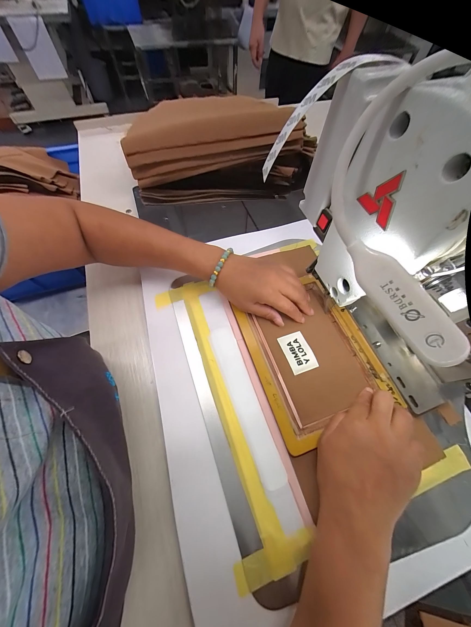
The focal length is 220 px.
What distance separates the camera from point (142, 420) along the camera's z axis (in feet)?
0.95

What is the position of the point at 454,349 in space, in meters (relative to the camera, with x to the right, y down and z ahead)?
(0.148, 0.024, 0.147)

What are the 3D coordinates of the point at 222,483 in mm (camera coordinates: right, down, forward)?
(-15, 199, 254)

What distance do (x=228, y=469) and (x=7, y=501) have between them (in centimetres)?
19.5

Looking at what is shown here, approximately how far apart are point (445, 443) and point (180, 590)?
1.132 ft

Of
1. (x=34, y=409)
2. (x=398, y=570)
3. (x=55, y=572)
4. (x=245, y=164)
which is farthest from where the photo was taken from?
(x=245, y=164)

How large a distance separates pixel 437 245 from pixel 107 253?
367 millimetres

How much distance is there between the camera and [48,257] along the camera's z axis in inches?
10.12

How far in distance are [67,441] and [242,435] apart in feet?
0.59

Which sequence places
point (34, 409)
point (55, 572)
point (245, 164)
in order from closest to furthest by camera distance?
point (55, 572) → point (34, 409) → point (245, 164)

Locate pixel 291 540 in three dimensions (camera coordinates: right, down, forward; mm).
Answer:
(59, 238, 228)

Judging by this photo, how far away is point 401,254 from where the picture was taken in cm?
16.1

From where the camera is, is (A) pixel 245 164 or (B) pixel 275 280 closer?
(B) pixel 275 280

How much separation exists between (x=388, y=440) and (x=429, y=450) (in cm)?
11.3

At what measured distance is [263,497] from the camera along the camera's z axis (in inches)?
9.60

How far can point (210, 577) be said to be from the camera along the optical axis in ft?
0.72

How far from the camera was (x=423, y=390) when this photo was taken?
0.29m

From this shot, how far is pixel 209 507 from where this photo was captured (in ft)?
0.81

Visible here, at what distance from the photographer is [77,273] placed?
2.114ft

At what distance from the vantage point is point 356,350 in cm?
32.1

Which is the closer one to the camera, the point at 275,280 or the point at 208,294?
the point at 275,280

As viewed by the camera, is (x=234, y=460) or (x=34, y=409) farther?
(x=234, y=460)

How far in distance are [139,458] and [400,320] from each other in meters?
0.32
